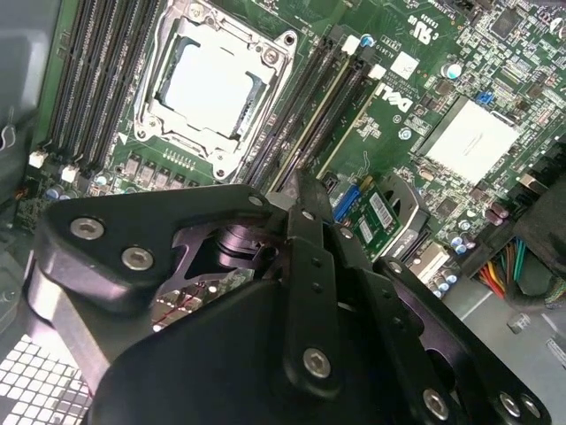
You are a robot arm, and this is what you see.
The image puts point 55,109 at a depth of 0.21 metres.
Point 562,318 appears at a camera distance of 0.21 metres.
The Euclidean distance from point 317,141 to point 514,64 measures 0.12 metres.
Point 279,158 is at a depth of 0.23 metres.
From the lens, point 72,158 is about 0.22 metres away.
